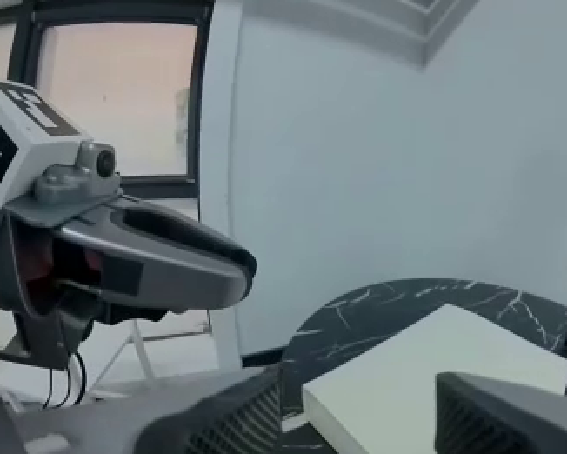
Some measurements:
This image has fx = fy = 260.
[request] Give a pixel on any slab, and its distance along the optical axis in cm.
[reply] x=435, y=364, 28.3 cm
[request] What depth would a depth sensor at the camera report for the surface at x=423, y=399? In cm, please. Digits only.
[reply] 23.4
